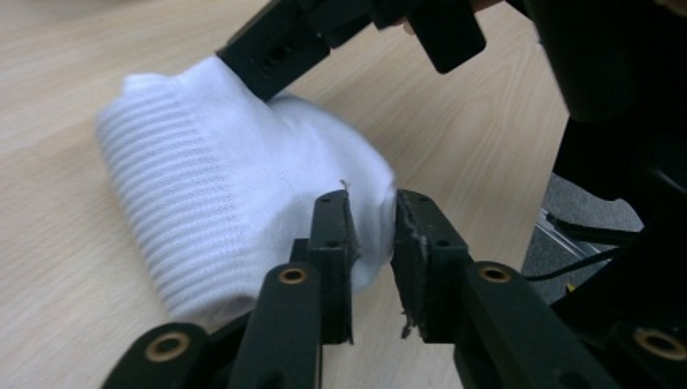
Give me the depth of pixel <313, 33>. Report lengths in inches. 4.6
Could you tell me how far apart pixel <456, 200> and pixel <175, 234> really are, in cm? 14.5
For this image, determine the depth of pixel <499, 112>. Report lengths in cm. 25.6
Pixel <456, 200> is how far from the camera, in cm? 19.5
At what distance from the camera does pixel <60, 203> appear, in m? 0.122
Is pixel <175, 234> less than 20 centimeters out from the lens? Yes
